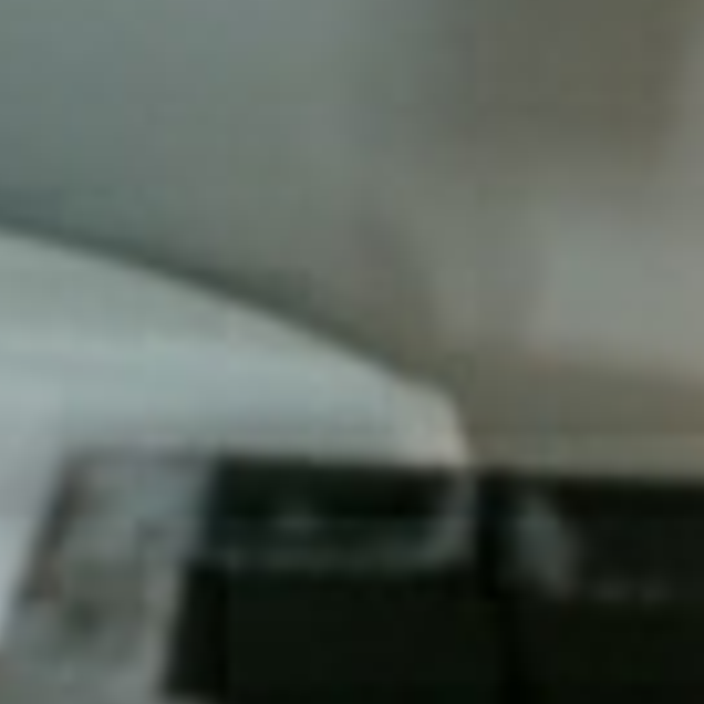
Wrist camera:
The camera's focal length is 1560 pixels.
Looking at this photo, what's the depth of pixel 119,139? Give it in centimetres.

8 centimetres

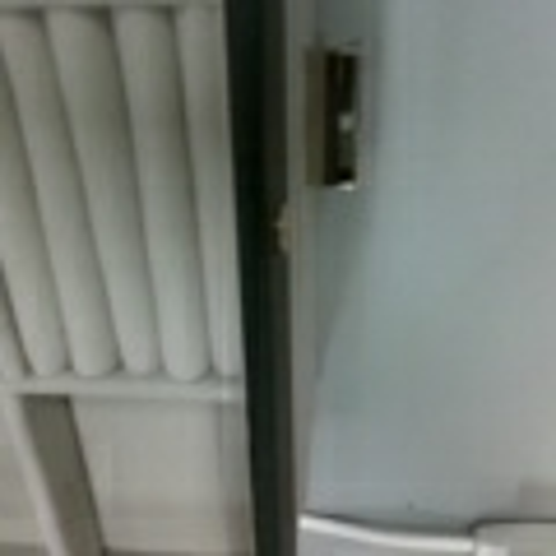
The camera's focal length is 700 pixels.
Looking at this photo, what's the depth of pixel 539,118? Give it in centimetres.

22 centimetres

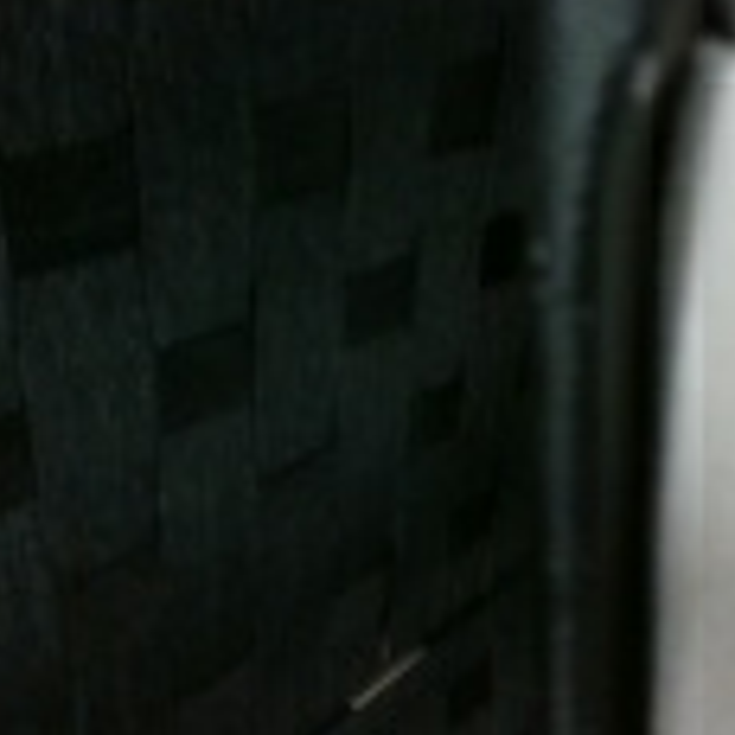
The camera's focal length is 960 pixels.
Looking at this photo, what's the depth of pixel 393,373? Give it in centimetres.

35 centimetres

